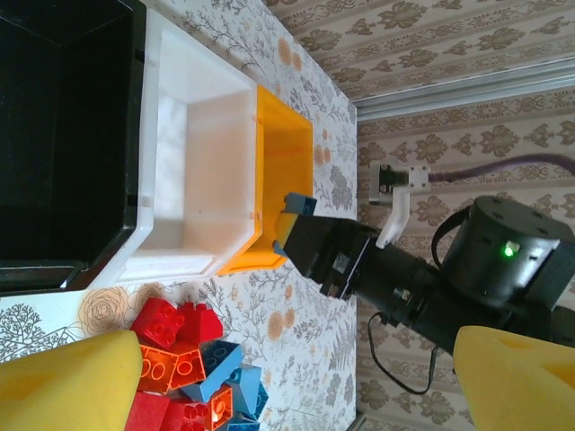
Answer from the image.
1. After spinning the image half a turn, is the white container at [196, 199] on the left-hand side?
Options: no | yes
no
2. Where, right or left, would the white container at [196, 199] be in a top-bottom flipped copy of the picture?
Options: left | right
left
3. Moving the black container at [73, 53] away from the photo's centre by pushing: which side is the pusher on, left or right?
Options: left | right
right
